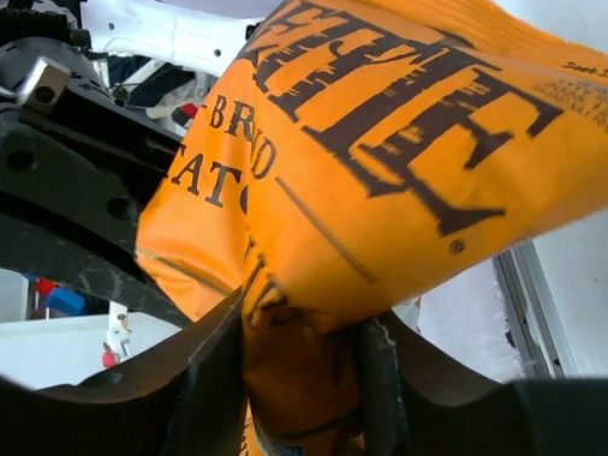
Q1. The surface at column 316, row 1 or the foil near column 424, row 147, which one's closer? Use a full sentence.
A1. Checking the foil near column 424, row 147 against the surface at column 316, row 1, the one with less depth is the foil near column 424, row 147.

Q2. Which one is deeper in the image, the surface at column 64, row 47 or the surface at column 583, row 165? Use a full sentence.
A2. Between the surface at column 583, row 165 and the surface at column 64, row 47, the object deeper in the scene is the surface at column 64, row 47.

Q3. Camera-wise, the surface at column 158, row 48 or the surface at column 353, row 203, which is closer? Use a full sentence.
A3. Between the surface at column 158, row 48 and the surface at column 353, row 203, the one closer to the camera is the surface at column 353, row 203.

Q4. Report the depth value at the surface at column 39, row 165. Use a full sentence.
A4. The surface at column 39, row 165 lies at roughly 15.5 centimeters from the camera.

